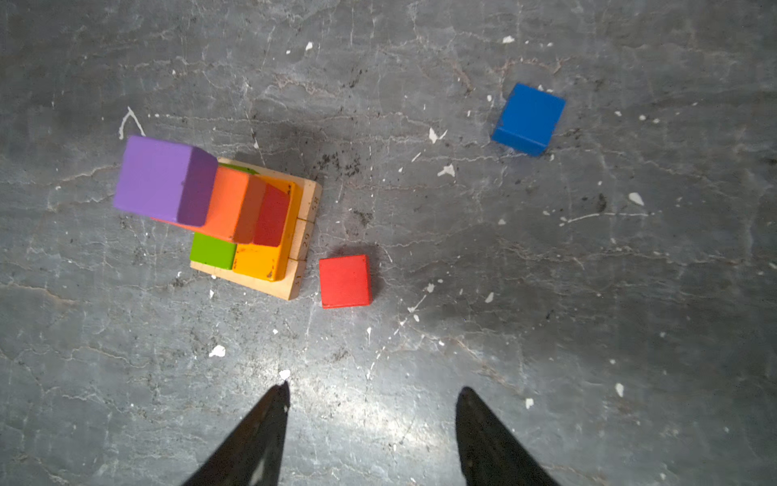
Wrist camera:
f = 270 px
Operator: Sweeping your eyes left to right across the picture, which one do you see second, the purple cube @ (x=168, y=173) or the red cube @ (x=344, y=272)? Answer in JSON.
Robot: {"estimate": "the red cube"}
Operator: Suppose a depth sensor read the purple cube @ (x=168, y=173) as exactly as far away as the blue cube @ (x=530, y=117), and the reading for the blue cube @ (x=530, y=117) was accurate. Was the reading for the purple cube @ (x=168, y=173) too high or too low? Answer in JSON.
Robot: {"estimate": "too high"}
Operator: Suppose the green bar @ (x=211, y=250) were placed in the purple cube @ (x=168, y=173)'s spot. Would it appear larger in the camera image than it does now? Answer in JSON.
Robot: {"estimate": "yes"}
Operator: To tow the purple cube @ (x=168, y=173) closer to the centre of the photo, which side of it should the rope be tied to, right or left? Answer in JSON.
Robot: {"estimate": "right"}
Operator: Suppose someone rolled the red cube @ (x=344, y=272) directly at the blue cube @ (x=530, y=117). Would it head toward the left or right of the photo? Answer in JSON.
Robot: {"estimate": "right"}
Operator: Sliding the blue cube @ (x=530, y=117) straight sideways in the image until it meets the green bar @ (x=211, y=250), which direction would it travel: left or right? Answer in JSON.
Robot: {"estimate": "left"}
